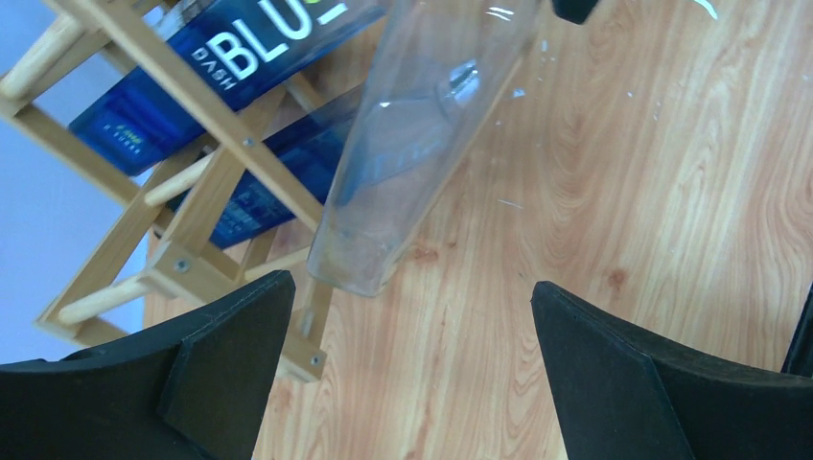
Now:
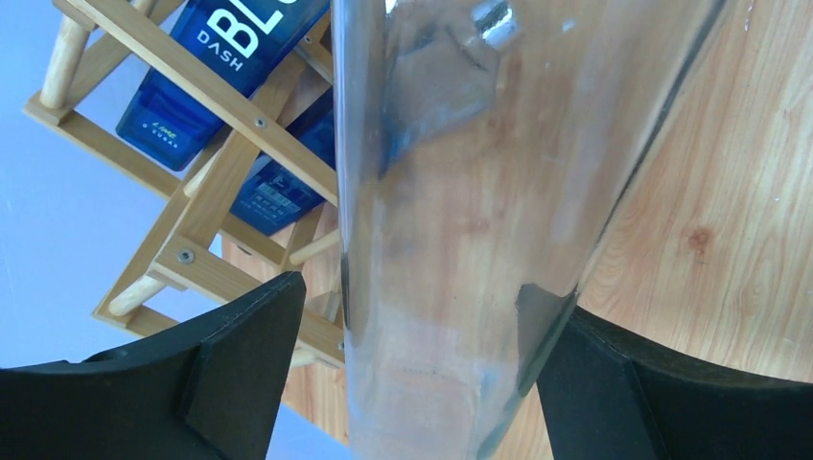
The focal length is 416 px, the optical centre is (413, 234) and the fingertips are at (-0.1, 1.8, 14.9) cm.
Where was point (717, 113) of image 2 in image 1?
[634, 179]
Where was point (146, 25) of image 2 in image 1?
[150, 36]
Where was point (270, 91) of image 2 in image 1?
[256, 112]
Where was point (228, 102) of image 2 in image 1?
[221, 118]
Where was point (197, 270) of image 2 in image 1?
[191, 279]
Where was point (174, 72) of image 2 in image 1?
[175, 84]
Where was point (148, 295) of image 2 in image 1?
[116, 304]
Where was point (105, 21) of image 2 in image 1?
[114, 27]
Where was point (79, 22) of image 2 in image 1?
[81, 23]
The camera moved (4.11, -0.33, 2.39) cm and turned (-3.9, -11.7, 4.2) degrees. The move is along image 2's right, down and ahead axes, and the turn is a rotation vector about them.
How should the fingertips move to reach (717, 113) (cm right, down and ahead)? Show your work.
In image 1: (634, 179)
Lens distortion: small, but there's too little parallax to triangulate reliably
Depth ~ 24.9 cm
Right of the camera ~ 18.5 cm
Down from the camera ~ -7.4 cm
Offset = (right, down, depth) - fingertips = (18.5, -7.4, 24.9) - (-0.1, 1.8, 14.9) = (18.6, -9.2, 10.0) cm
Between the fingers? no
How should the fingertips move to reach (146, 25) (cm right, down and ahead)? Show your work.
In image 1: (150, 36)
Lens distortion: small
Without the rotation = (150, 36) rotated by (3.9, 11.7, -4.2) degrees = (237, 38)
Shift in x = 237 - 146 = 91 px
Pixels from centre = 237 - 413 = -176 px
Depth = (focal length * move right - pixels from centre * move ahead) / shift = (416 * 4.11 - (-176) * 2.39) / 91 = (1709.76 - (-420.64)) / 91 = 2130.4 / 91 = 23.4 cm
Right of the camera ~ -15.3 cm
Down from the camera ~ -12.0 cm
Offset = (right, down, depth) - fingertips = (-15.3, -12.0, 23.4) - (-0.1, 1.8, 14.9) = (-15.2, -13.8, 8.5) cm
Between the fingers? no
